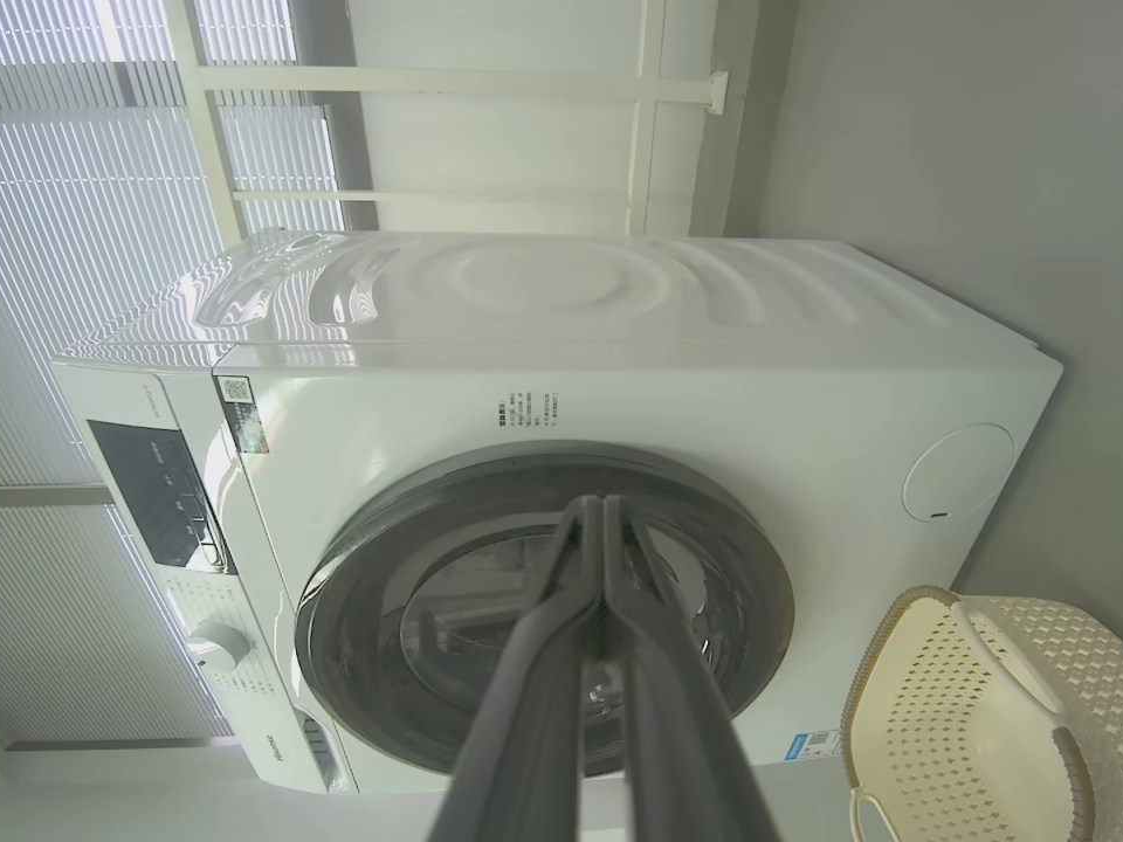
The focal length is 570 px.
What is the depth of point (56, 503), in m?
1.366
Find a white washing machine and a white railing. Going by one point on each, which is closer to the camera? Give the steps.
White washing machine: pixel (356, 407), depth ≈ 42.6 cm
White railing: pixel (647, 89), depth ≈ 103.4 cm
Depths: 42.6 < 103.4
Answer: white washing machine
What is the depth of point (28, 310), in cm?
114.0
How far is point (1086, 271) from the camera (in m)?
0.455
